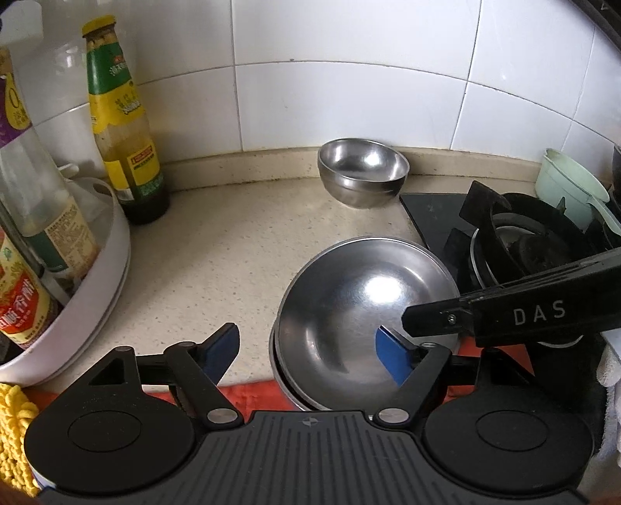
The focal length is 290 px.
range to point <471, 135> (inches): 15.4
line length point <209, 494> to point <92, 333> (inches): 10.4
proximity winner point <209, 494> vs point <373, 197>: point <209, 494>
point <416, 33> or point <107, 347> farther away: point <416, 33>
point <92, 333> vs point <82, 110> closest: point <92, 333>
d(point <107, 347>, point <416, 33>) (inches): 19.9
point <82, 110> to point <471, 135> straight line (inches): 23.4
